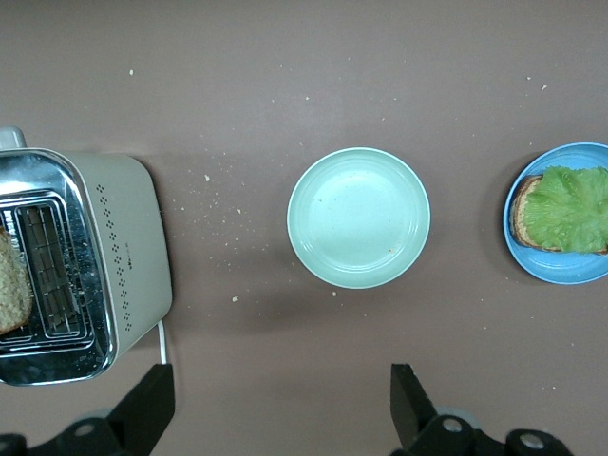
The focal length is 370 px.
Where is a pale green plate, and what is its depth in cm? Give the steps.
Position in the image: (359, 217)
Edges: (287, 218), (430, 218)
Size in the image = 430 − 287 = 143 px
Real size ≈ 20.1 cm
Depth = focal length × real size ÷ size in the image = 370 × 20.1 ÷ 143 = 52.0 cm
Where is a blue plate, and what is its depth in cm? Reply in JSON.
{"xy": [560, 271], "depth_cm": 53.3}
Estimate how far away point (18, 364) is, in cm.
38.9
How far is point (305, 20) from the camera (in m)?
0.496
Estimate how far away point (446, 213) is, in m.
0.534
